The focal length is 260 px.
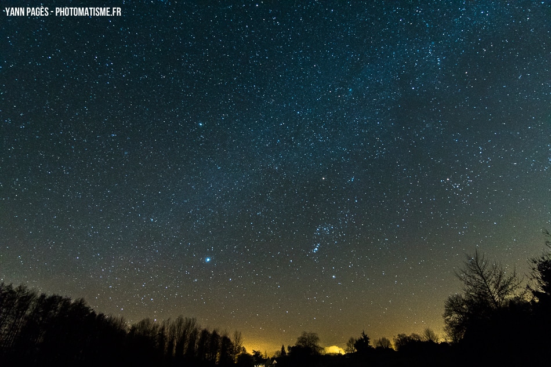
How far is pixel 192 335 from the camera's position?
74312mm

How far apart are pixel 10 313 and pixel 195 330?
46102mm

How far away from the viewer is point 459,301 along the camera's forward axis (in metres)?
24.5

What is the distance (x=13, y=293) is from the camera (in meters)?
41.3

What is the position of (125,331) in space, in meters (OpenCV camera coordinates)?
(-37.96, 37.44, 64.75)

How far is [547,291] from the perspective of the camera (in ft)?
70.9

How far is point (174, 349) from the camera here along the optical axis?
7094cm

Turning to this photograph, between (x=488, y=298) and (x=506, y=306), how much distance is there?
4.05 ft

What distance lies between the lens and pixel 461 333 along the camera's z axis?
27031 mm

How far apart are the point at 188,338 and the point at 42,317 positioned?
39.0 m

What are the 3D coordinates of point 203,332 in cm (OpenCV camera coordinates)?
(-2205, 4589, 7875)

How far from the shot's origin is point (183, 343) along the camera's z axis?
7144 cm

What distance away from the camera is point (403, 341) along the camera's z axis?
73750mm

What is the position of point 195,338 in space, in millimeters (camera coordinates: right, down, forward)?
(-23288, 45390, 74688)

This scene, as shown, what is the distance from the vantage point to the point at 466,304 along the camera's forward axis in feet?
74.0

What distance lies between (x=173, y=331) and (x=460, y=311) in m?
74.6

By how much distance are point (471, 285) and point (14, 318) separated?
63675mm
